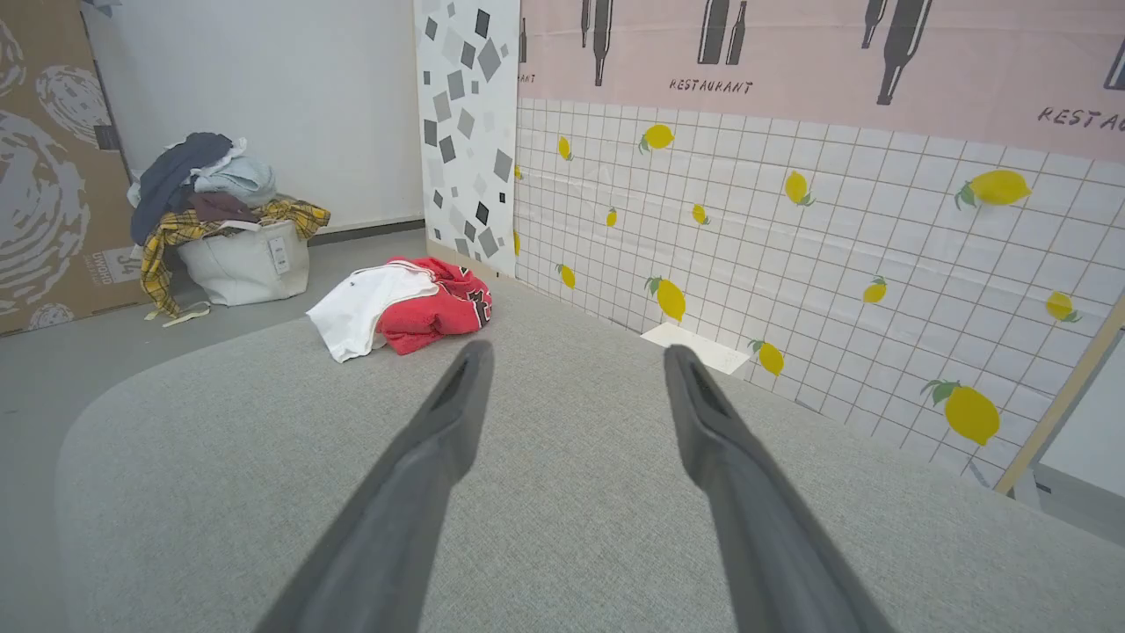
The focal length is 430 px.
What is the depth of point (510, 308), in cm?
57.7
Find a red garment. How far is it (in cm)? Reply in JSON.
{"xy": [419, 319], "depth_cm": 44.1}
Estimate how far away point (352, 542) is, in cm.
6.3
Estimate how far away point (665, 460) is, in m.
0.33
